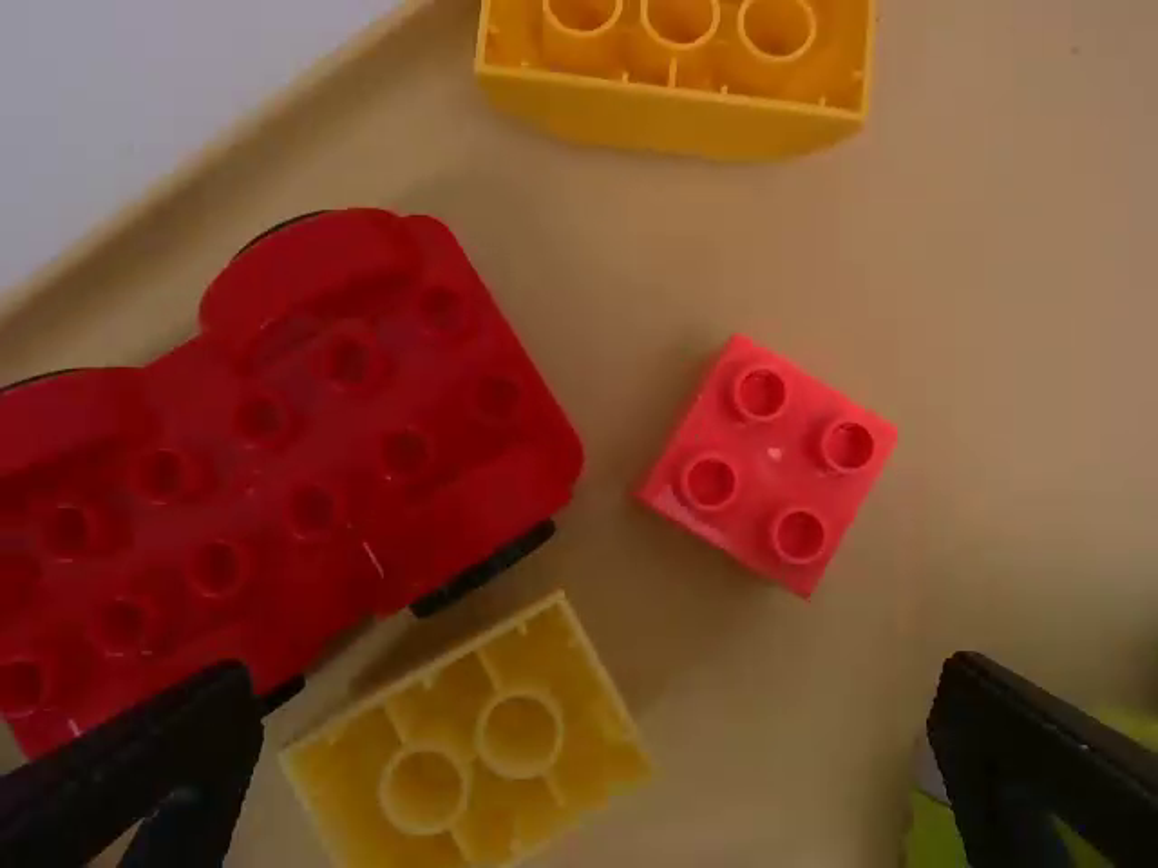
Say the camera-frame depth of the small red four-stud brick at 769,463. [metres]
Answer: 0.115
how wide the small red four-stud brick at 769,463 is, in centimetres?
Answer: 3.3
